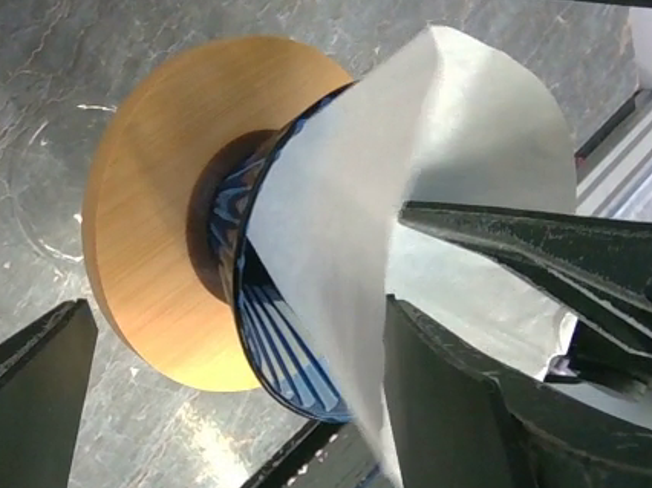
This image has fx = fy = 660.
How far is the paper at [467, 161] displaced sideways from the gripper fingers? 0.061 m right.
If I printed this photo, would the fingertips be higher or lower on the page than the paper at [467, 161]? Lower.
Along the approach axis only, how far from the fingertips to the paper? About 0.043 m.
